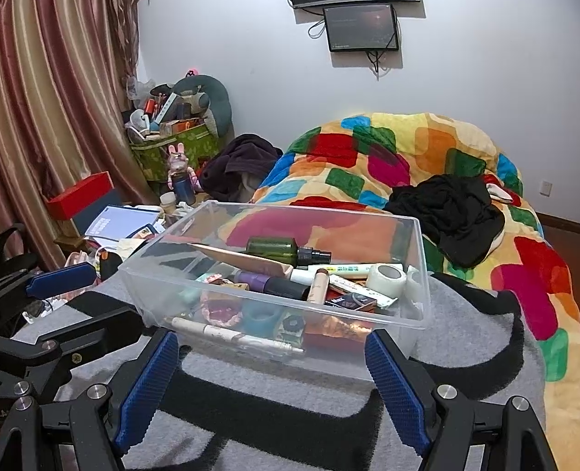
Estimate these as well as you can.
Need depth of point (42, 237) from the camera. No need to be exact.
Somewhere near 126 centimetres.
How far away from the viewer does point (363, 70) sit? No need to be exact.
About 144 centimetres.
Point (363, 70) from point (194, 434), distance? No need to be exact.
Around 178 centimetres.
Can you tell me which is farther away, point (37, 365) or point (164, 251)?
Looks like point (164, 251).
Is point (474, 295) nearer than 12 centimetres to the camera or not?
No
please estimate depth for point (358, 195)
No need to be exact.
Close to 75 centimetres.
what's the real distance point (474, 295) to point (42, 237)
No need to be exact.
About 199 centimetres, straight-line.
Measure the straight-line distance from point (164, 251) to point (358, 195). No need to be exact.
Somewhere around 58 centimetres.
